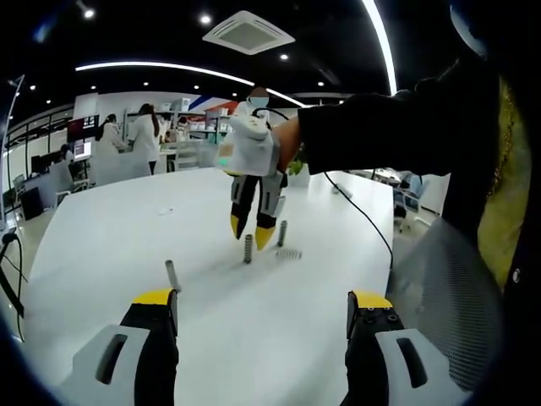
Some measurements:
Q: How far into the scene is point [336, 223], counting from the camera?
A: Roughly 0.535 metres from the viewpoint.
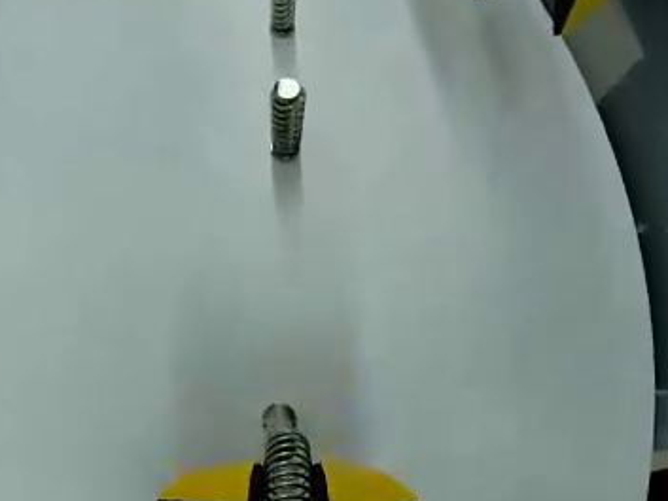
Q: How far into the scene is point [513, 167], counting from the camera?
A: Roughly 0.238 metres from the viewpoint.
